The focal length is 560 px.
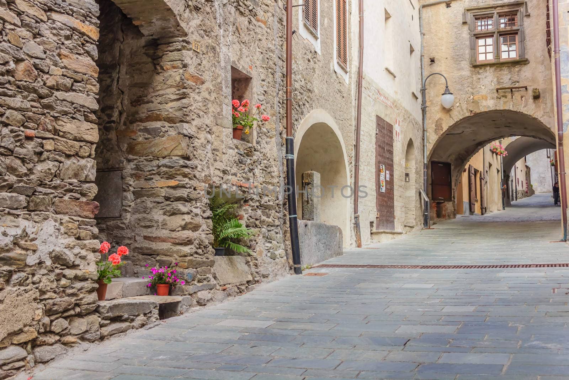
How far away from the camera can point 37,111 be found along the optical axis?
3.57m

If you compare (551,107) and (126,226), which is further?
(551,107)

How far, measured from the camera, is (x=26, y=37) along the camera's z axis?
3508 mm

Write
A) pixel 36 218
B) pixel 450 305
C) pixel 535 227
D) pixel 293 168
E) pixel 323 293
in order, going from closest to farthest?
pixel 36 218 → pixel 450 305 → pixel 323 293 → pixel 293 168 → pixel 535 227

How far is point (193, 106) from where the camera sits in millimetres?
5305

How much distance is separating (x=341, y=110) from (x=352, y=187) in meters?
1.53

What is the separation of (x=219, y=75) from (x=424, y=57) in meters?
12.9

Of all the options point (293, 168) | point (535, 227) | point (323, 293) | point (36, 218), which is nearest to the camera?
point (36, 218)

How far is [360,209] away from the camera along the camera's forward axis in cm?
1140

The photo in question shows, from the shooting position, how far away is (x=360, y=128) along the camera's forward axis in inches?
456

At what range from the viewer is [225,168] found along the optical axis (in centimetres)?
593

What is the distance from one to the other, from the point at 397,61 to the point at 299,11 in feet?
20.6

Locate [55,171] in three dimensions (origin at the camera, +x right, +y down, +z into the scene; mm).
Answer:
(-1494, -118, 3674)

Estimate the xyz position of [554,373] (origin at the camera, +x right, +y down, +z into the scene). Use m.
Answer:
(1.35, 0.92, 2.81)

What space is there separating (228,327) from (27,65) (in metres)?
2.35

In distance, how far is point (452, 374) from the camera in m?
2.91

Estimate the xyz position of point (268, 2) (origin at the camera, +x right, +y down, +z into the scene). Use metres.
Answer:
(-0.20, -2.40, 7.21)

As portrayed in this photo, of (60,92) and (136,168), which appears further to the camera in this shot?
(136,168)

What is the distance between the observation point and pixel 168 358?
3484 millimetres

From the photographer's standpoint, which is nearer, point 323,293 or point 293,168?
point 323,293

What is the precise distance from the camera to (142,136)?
5301 mm

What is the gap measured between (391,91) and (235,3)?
27.1 feet

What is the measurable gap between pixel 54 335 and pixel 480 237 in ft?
35.0
